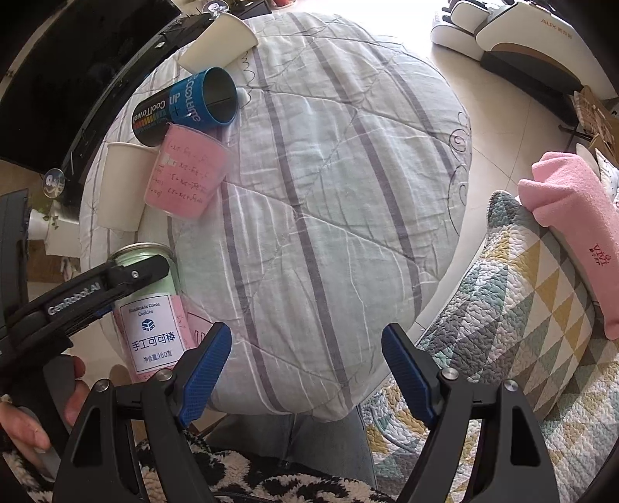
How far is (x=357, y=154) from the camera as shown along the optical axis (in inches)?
6.57

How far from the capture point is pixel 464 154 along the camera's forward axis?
154 mm

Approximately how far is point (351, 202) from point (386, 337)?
99 millimetres

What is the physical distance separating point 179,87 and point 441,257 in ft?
0.877

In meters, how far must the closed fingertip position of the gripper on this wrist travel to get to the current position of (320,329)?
0.038

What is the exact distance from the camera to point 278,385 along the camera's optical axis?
0.171 metres

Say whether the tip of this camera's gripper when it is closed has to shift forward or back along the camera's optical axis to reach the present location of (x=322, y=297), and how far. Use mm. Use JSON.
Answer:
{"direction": "forward", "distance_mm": 37}

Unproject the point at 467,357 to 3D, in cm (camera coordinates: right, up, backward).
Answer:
(36.7, -20.9, -42.1)

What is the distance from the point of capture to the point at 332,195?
17.0 cm

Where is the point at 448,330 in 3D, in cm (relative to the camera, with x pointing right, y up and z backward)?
(34.9, -15.8, -49.3)

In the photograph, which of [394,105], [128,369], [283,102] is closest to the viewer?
[128,369]

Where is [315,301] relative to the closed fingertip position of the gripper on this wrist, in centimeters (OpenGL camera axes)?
(0.6, 1.1, -3.8)

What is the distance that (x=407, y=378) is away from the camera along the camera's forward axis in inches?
3.19

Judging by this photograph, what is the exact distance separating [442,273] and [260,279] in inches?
5.46

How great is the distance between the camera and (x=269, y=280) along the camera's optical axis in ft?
0.577

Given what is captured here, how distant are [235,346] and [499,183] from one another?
1135 mm

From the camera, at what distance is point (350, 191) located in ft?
0.547

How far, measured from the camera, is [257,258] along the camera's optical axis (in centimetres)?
17.9

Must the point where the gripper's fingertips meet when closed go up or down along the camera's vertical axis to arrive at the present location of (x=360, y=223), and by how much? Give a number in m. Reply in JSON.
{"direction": "up", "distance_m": 0.066}

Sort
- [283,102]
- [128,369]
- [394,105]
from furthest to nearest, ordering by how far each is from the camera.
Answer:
[283,102]
[394,105]
[128,369]

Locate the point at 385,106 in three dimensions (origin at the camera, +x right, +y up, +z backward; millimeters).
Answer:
(68, 136, -163)

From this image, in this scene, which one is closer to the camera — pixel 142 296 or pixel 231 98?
pixel 142 296

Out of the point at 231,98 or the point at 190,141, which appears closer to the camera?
the point at 190,141

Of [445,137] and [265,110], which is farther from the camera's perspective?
[265,110]

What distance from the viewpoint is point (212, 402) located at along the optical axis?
0.186 meters

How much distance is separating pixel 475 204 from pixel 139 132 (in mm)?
1044

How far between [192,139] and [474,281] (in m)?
0.651
